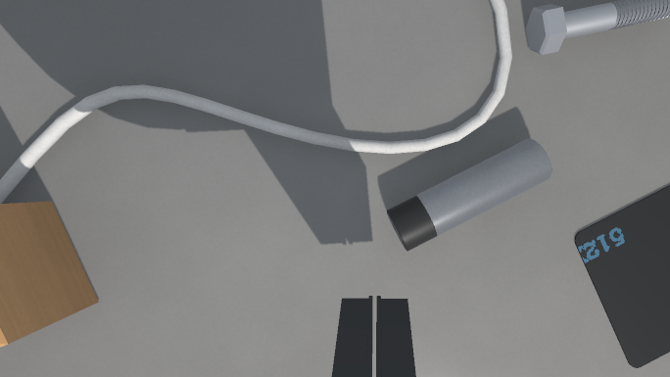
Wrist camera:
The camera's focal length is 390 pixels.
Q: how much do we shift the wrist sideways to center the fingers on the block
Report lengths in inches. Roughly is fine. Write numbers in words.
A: Four inches left.
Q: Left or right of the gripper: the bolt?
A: Right.
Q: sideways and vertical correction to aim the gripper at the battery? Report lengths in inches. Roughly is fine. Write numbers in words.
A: One inch right / one inch up.
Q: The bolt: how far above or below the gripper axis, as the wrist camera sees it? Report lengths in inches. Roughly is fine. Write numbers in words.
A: Three inches up.
